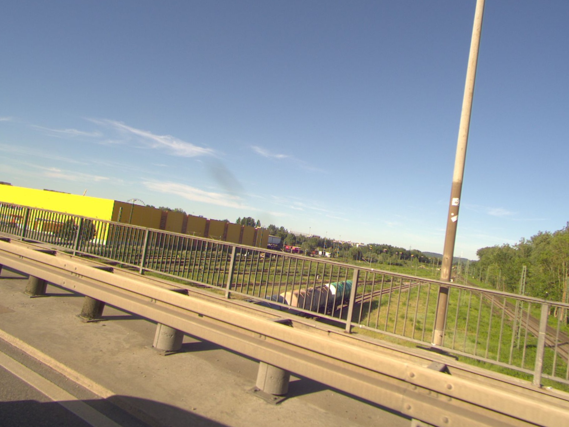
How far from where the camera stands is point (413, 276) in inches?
201

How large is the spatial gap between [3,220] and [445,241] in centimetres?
1243

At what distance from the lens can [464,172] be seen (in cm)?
525

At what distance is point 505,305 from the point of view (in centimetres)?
446

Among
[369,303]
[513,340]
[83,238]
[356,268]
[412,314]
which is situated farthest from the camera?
[369,303]

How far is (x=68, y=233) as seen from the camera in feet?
32.2

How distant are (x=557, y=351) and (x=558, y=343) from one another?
14.8 meters

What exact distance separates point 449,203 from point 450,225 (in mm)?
322

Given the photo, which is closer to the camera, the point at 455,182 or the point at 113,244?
the point at 455,182

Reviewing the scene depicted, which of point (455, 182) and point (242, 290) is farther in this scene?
point (242, 290)

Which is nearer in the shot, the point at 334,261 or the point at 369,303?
the point at 334,261

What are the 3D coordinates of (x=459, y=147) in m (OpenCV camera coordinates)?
(2.58, -0.93, 5.31)

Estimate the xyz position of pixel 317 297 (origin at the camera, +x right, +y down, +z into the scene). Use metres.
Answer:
(4.26, 10.36, 46.69)

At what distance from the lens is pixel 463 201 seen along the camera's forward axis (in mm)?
5185

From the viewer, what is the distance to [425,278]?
5054 mm

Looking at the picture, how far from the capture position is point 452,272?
203 inches

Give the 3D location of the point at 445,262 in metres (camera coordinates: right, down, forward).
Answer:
(2.33, 0.69, 5.18)

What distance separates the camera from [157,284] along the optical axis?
198 feet

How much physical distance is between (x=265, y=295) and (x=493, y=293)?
6144cm

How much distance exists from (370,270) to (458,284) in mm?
1240

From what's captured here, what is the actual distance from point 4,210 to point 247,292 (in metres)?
53.4

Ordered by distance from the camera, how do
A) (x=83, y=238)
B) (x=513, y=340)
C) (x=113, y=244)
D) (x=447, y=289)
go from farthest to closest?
(x=513, y=340)
(x=83, y=238)
(x=113, y=244)
(x=447, y=289)

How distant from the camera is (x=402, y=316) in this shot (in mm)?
59766
